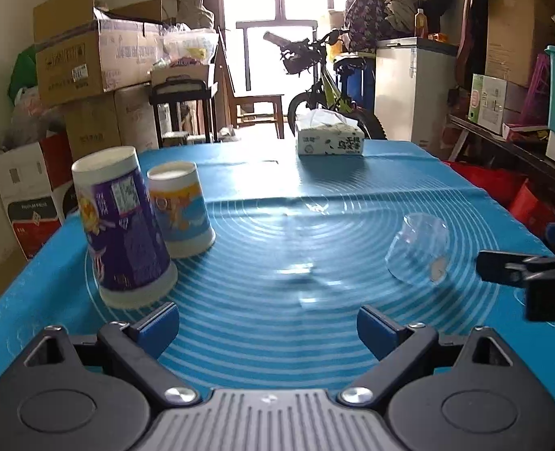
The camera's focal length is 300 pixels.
- What depth does the camera see the orange-blue paper cup at? Measure in inches. Reply in plain English.
- That's 10.9 inches.
- Please give distance of the spot at (x=412, y=16) from the spot at (x=369, y=302). Measure in inches. Reply in plain English.
- It's about 77.3 inches.
- Which would the camera see as farther away: the purple paper cup or the spot at (x=162, y=221)? Reply in plain English.
- the spot at (x=162, y=221)
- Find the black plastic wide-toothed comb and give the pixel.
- No black plastic wide-toothed comb in view, so I can't say.
- Where in the image do you see a tissue pack, and how far from the camera (in inches)?
- (x=329, y=138), 22.0 inches
